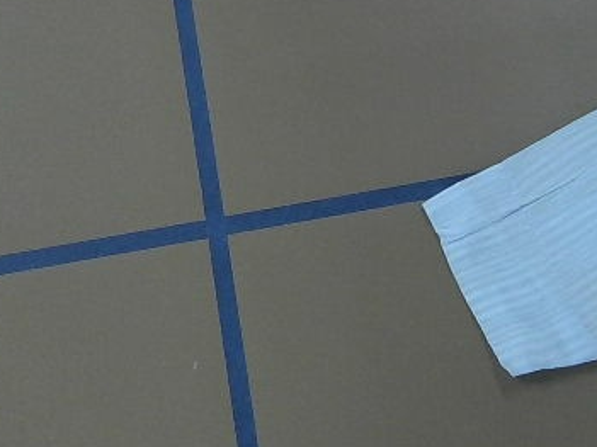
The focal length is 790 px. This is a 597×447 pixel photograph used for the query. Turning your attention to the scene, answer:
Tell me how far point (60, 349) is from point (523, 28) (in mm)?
301

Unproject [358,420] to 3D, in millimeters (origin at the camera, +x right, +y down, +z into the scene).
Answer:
(30, 98, 402)

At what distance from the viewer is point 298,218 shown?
1.377ft

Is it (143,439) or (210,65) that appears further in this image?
(210,65)

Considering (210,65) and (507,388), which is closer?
(507,388)

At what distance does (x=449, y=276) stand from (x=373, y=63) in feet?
0.406

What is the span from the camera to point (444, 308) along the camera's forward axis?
409 millimetres

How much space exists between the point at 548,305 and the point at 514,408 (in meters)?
0.055

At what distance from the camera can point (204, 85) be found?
0.434 metres

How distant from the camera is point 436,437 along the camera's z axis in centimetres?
39.9

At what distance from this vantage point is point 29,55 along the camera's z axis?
0.440 m

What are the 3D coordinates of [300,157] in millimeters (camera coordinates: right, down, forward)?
(1, -36, 425)

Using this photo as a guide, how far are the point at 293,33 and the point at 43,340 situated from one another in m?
0.208

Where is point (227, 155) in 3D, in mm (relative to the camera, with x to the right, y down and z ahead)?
(-38, -37, 427)

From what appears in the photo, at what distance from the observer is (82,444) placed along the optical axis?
40.6 cm

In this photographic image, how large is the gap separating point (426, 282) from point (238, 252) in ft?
0.324

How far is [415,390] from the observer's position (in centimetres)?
40.3

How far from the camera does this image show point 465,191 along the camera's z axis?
0.418 metres

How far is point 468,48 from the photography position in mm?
431

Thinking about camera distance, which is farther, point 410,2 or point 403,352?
point 410,2

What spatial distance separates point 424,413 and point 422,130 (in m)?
0.148
